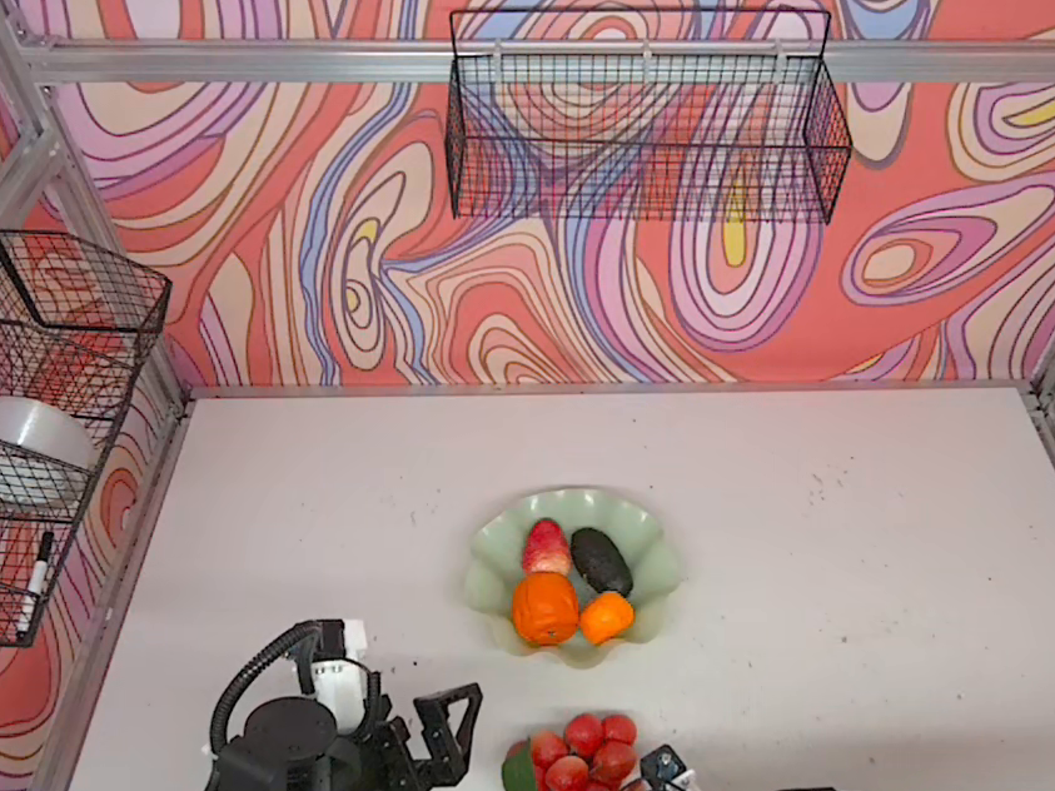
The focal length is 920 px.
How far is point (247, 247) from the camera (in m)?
1.106
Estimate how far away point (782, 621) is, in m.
1.015
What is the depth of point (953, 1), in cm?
90.2
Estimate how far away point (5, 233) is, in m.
0.830
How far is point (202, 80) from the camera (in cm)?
95.5
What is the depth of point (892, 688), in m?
0.964
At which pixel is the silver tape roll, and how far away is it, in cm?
(14, 436), 75.7 cm
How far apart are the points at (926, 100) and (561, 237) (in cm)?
43.0
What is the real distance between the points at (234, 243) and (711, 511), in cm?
65.9
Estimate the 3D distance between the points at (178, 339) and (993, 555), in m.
1.049
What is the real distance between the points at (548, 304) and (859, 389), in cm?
45.7
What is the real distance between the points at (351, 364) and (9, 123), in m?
0.464
